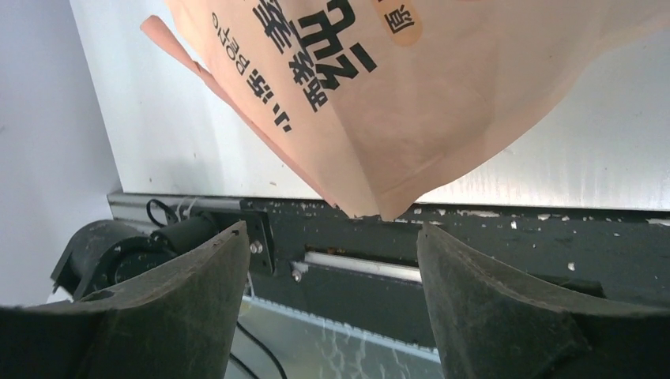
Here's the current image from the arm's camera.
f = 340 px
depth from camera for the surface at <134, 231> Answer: About 0.321 m.
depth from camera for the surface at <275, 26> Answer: About 0.132 m.
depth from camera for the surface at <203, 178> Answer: About 0.409 m.
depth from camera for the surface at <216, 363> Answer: About 0.106 m.
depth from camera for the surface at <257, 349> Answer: About 0.427 m.
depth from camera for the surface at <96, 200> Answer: About 0.577 m.
